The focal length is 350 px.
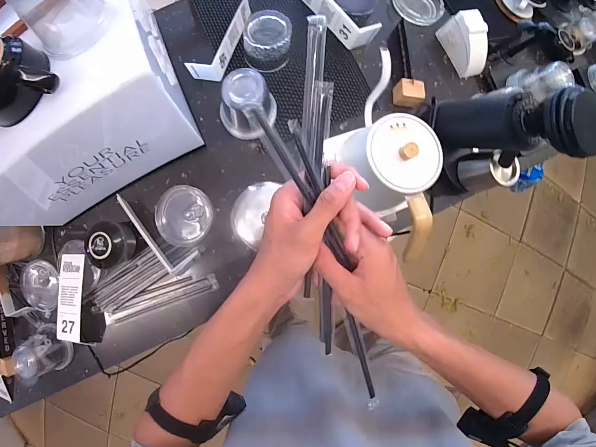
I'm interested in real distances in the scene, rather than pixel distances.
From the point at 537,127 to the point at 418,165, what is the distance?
185mm

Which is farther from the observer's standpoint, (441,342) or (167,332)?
(167,332)

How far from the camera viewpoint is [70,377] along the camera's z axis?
21.74 inches

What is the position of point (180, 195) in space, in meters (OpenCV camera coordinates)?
(-0.194, -0.049, 0.561)

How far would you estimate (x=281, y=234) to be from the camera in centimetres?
29.2

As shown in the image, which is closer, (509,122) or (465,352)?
(465,352)

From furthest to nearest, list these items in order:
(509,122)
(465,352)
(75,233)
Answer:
(75,233) > (509,122) > (465,352)

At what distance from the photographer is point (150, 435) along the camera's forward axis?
294mm

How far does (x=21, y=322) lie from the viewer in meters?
0.54

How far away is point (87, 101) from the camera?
0.846ft

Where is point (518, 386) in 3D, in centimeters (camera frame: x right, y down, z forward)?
(23.3, 16.5, 28.7)

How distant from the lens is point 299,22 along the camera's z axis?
61.3 centimetres

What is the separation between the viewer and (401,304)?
0.30 meters

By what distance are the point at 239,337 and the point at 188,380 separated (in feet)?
0.23

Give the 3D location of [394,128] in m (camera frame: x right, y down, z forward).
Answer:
(0.121, -0.123, 0.426)

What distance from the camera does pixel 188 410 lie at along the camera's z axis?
30.6 centimetres

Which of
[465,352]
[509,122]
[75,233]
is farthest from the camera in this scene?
[75,233]

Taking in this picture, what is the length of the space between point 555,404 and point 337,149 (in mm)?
469

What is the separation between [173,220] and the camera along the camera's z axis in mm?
565

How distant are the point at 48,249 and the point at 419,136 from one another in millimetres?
660

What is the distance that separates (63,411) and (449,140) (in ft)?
6.38

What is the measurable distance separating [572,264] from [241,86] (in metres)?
2.17
